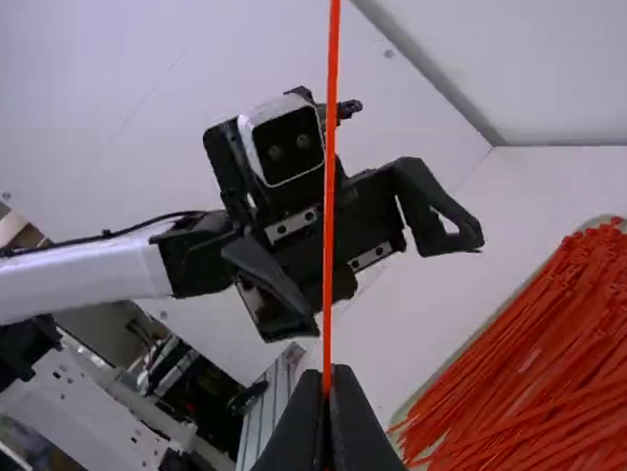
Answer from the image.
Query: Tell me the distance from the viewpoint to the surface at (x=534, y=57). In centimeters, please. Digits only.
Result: 59.8
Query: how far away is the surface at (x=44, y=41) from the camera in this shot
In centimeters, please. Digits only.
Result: 83.3
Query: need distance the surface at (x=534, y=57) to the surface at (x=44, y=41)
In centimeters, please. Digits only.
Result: 88.4
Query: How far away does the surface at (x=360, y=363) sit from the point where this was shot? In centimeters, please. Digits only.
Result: 72.9
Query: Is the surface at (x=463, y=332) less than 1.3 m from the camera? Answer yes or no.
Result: yes
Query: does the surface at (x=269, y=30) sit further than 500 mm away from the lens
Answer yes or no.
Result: yes
